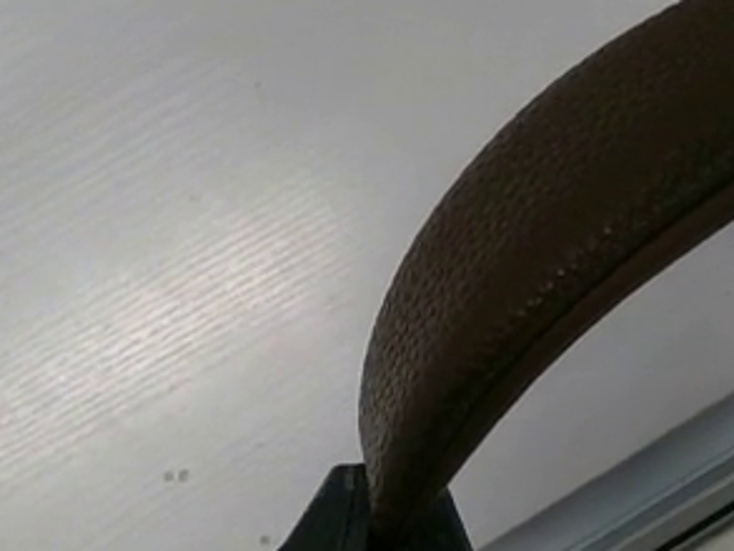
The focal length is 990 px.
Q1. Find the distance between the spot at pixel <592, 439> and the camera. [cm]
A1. 35.9 centimetres.

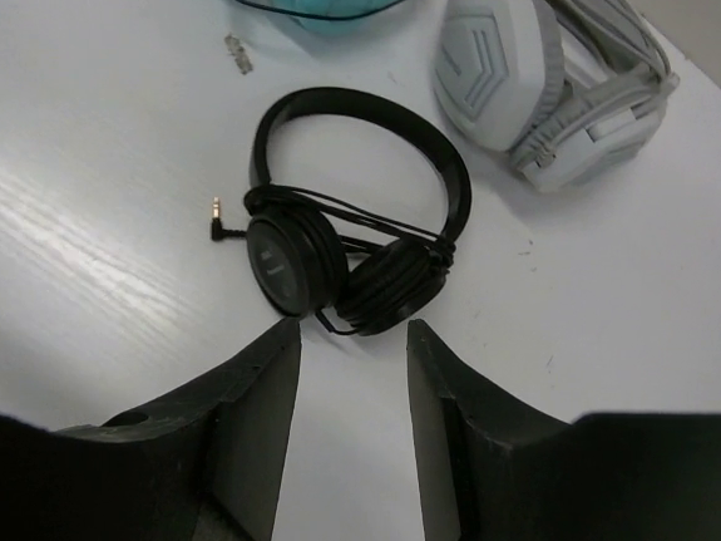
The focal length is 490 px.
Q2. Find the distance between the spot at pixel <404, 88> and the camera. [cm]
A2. 37.8 centimetres.

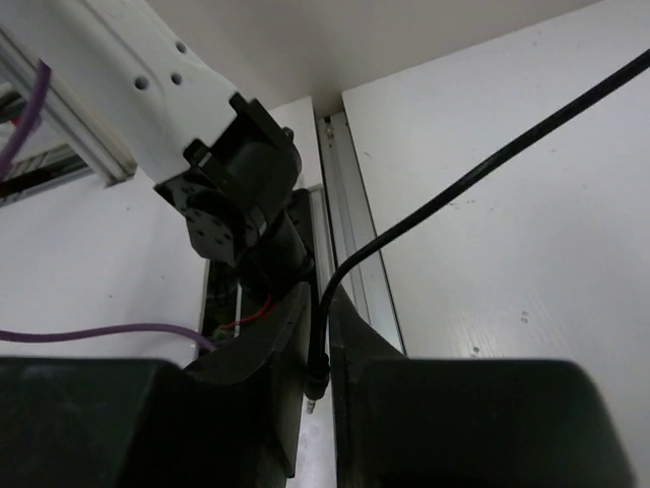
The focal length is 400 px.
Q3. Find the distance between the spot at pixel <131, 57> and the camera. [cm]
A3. 20.1 centimetres.

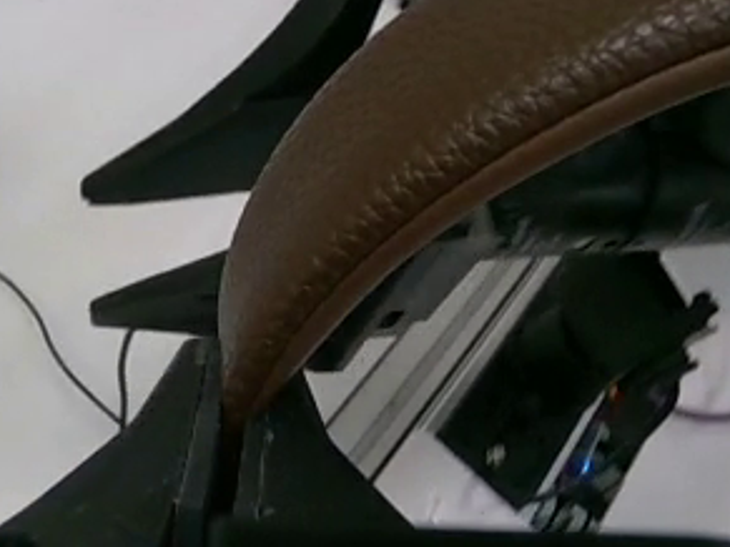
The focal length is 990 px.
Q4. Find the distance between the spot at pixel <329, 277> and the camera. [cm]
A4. 10.3 centimetres.

